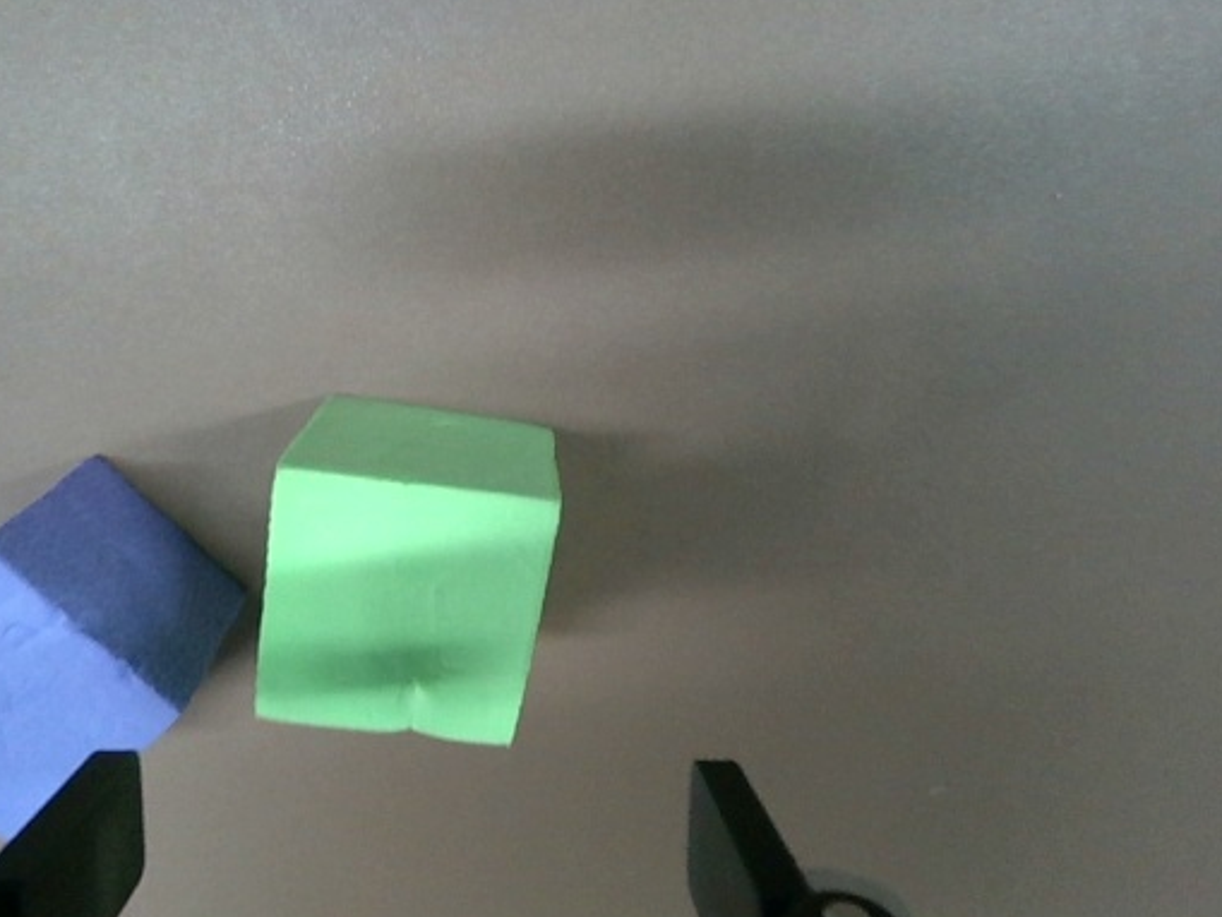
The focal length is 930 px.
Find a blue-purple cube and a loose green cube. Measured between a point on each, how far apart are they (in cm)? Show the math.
Blue-purple cube: at (37, 646), depth ≈ 20.6 cm
Loose green cube: at (406, 570), depth ≈ 19.7 cm
Gap in the image plane ≈ 8.5 cm
Depth gap = 20.6 − 19.7 = 0.9 cm
Straight-line distance = √(gap in the image plane² + depth gap²) = √(8.5² + 0.9²) = 8.5 cm
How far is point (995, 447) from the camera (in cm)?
24.8
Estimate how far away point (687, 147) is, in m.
0.23
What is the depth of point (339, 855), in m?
0.29
